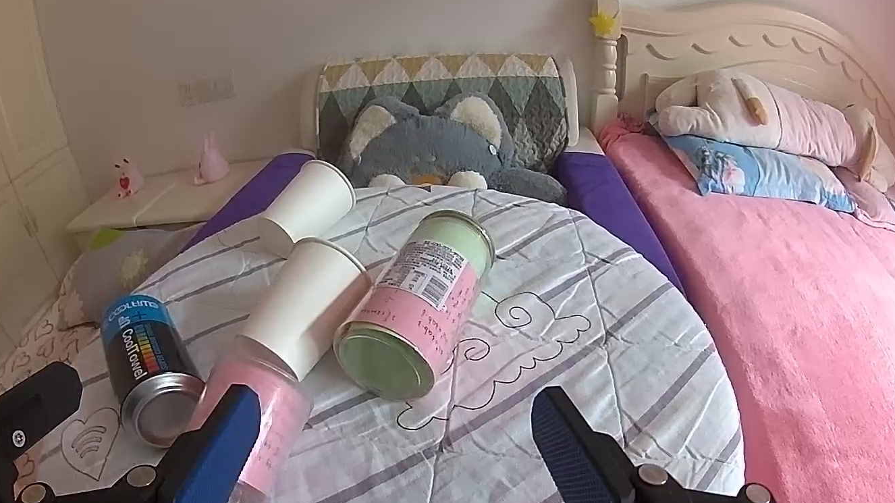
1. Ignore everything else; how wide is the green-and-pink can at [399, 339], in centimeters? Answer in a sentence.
The estimated width of the green-and-pink can at [399, 339] is 6.1 cm.
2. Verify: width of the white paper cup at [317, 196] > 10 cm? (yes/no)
no
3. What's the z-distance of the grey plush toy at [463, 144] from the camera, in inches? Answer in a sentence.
From where the picture was taken, the grey plush toy at [463, 144] is about 35.6 in away.
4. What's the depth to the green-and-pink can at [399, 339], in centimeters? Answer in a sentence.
The green-and-pink can at [399, 339] sits 22.5 cm from the camera.
